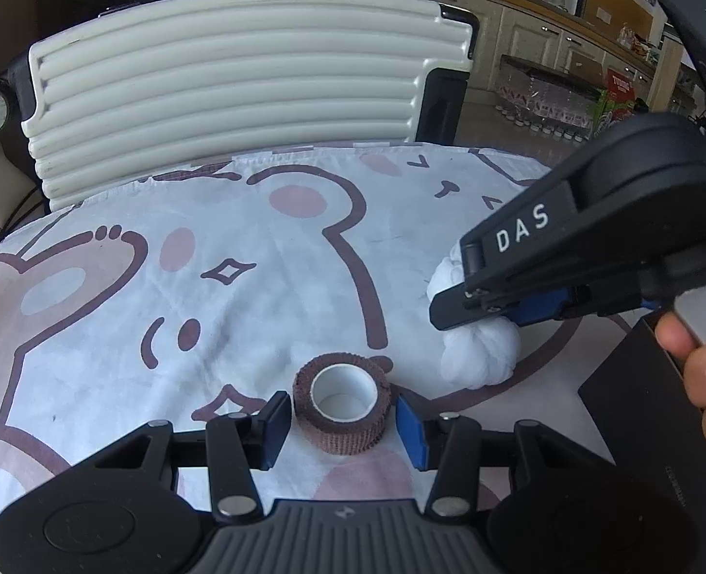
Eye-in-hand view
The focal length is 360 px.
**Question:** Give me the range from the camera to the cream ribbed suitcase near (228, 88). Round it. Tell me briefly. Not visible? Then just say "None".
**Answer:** About 29 cm.

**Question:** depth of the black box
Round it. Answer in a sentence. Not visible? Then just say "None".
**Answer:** It's roughly 13 cm from the lens.

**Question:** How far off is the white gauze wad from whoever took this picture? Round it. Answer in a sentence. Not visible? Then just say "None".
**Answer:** I'd estimate 16 cm.

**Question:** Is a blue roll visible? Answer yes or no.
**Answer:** no

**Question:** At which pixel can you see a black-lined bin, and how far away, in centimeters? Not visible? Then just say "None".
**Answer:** None

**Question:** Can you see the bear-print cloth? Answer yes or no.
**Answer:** yes

